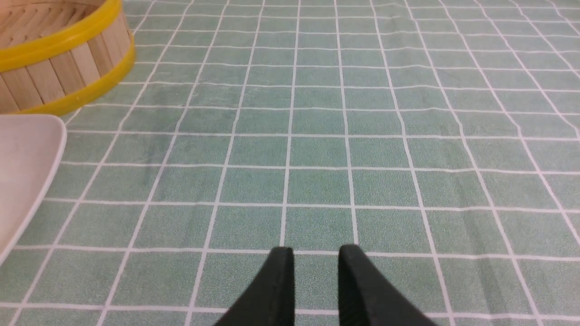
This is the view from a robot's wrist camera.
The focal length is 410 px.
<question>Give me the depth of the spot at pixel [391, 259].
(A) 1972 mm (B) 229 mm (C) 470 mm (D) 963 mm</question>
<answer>(B)</answer>
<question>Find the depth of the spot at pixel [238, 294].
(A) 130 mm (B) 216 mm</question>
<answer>(B)</answer>
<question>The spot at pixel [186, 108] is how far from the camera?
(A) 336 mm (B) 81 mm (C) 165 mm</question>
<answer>(A)</answer>
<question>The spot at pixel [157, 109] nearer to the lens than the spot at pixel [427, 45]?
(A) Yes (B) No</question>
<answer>(A)</answer>
